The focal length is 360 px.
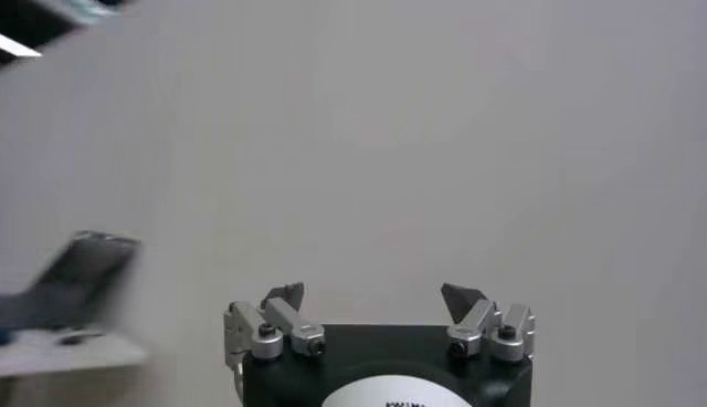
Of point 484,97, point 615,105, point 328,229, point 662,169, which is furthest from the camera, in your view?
point 328,229

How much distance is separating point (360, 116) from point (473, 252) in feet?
1.104

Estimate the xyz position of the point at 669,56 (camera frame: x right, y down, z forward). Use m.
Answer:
(0.399, -0.189, 0.458)

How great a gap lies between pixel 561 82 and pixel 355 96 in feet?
1.177

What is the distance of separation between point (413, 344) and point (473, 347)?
0.079ft

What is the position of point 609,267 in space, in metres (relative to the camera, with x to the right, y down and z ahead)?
(0.299, 0.073, 0.426)

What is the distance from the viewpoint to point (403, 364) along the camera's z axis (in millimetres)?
138

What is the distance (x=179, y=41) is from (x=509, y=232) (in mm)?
1126

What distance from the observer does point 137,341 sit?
0.850 metres

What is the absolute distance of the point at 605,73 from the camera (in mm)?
493

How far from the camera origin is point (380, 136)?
65.7cm

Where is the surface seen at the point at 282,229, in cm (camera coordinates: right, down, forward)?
(-15.0, 4.8, 72.1)

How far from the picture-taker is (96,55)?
1269mm

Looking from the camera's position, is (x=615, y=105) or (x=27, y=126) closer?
(x=615, y=105)

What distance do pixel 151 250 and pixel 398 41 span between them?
77.9 cm

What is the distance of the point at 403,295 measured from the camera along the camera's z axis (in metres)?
0.551

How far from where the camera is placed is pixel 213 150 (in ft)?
2.955

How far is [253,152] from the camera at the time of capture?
82.7cm

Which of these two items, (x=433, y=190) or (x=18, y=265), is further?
(x=18, y=265)

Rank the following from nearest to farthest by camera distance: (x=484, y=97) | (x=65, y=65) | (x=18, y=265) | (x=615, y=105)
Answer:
(x=615, y=105) → (x=484, y=97) → (x=18, y=265) → (x=65, y=65)

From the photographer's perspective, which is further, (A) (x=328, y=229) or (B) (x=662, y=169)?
(A) (x=328, y=229)

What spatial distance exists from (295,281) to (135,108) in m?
0.856

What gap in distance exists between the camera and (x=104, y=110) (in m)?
1.205
